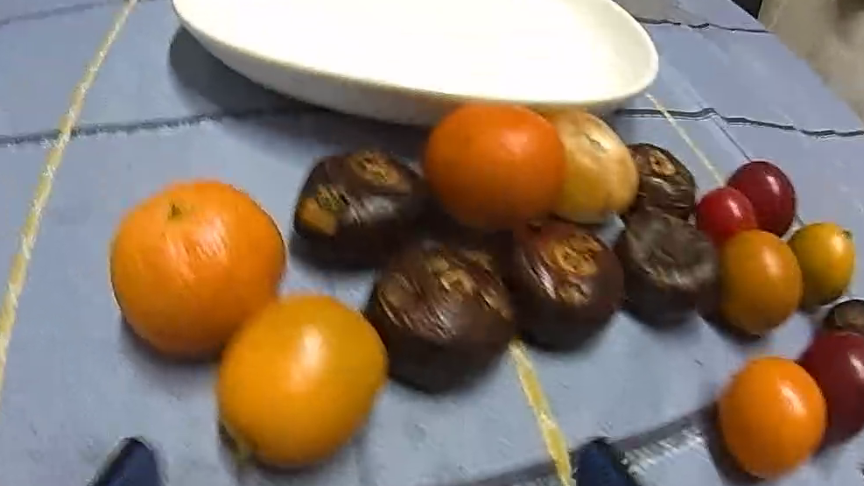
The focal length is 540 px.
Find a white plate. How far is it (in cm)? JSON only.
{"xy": [404, 27], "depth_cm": 27.7}
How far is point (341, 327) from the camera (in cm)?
12.0
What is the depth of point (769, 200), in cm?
17.9
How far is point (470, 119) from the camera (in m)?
0.16
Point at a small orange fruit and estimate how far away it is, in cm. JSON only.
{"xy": [195, 257], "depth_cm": 12.0}
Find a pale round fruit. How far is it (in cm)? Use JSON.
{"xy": [599, 181], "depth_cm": 16.8}
